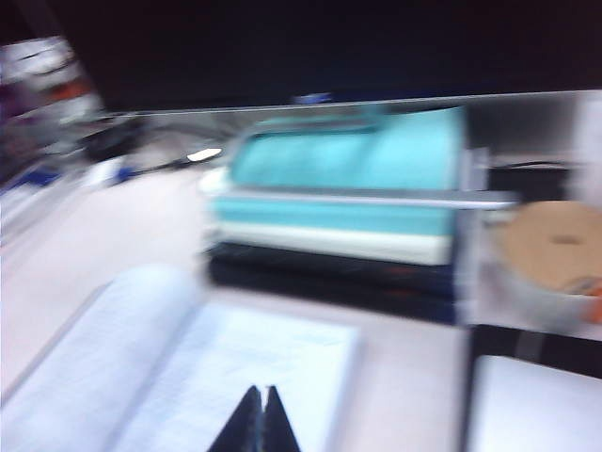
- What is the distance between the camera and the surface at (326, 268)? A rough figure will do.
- 43 cm
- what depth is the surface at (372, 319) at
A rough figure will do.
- 43 cm
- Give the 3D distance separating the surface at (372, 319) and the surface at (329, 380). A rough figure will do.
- 8 cm
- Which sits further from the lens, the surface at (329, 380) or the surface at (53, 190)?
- The surface at (53, 190)
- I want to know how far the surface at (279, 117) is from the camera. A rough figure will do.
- 56 cm
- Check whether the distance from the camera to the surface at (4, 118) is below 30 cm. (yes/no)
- No
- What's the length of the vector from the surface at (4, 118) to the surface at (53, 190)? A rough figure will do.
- 20 cm
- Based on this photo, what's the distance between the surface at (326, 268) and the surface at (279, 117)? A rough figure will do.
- 24 cm
